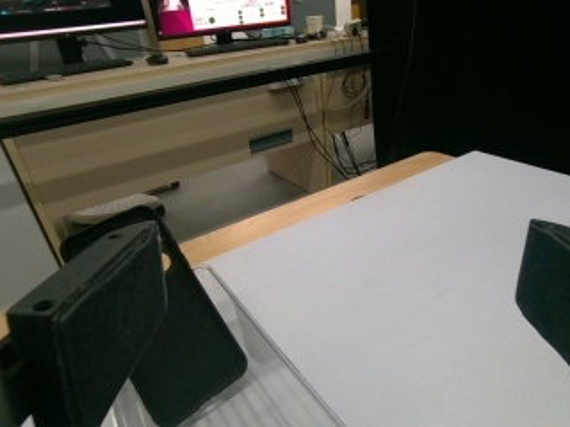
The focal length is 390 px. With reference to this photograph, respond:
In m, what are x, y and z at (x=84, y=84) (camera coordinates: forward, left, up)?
(1.216, 0.621, 0.401)

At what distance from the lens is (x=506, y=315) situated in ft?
1.123

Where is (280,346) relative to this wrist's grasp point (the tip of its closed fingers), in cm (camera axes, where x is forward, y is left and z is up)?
(23.1, 1.7, -11.1)

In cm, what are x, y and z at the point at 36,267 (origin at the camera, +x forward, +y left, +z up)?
(133.1, 84.1, -18.4)

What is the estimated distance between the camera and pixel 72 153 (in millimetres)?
1292

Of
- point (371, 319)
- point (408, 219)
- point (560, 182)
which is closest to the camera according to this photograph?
point (371, 319)

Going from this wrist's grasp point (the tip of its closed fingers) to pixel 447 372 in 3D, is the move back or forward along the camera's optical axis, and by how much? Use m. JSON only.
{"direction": "forward", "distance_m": 0.186}

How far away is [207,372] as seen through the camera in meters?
0.301

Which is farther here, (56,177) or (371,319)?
(56,177)

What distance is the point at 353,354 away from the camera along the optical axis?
325mm

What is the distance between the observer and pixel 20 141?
120.4 centimetres

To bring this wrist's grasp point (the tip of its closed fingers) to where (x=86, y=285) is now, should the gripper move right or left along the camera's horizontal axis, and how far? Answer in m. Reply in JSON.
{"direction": "left", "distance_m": 0.047}

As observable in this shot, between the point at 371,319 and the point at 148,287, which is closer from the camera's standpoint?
the point at 148,287

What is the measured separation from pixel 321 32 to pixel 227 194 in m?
0.939

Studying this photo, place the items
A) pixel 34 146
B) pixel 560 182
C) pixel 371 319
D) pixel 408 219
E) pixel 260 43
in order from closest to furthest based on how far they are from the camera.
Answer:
pixel 371 319
pixel 408 219
pixel 560 182
pixel 34 146
pixel 260 43

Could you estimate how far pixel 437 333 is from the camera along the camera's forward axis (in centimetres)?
33.4

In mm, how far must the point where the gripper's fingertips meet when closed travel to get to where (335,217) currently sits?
421

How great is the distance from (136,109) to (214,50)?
0.660m

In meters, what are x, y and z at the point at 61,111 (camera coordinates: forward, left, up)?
(0.955, 0.544, 0.250)

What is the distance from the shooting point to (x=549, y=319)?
81 millimetres

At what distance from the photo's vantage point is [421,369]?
11.98 inches

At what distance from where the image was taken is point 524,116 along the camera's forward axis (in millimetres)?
1212

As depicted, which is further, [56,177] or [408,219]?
[56,177]

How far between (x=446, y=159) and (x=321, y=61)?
0.705 meters

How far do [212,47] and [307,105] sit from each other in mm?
475

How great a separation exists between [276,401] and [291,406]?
1.2cm
